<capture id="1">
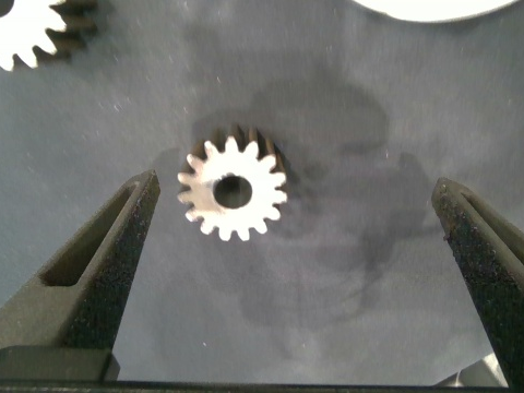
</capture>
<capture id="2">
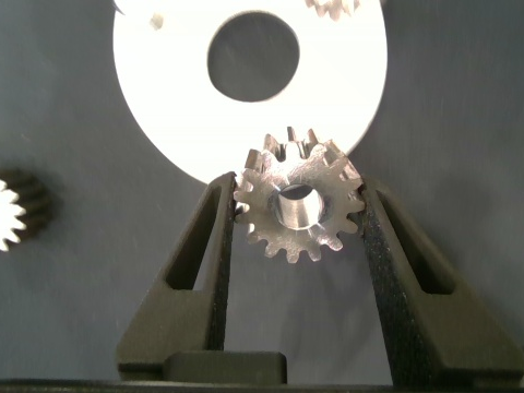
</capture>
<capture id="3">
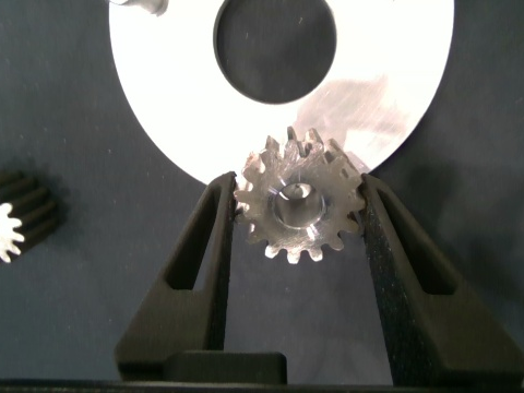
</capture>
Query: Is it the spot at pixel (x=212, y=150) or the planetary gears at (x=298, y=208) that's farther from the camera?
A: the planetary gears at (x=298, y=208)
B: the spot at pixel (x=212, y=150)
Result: B
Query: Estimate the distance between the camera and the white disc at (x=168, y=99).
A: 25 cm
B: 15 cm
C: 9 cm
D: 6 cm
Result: B
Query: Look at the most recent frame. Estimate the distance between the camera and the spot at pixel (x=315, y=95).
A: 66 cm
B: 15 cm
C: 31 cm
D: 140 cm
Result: B
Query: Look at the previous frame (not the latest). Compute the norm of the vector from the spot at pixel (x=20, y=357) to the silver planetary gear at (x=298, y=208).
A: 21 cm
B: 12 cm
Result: A
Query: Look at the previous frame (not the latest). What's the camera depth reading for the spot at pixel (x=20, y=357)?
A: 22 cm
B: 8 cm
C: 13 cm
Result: A
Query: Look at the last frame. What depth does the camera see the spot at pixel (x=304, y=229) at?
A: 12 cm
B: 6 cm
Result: A
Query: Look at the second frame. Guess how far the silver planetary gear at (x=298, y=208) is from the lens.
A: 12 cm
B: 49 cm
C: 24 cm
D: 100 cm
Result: A
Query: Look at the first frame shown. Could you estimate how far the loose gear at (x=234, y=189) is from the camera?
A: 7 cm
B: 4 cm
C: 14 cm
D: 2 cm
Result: C
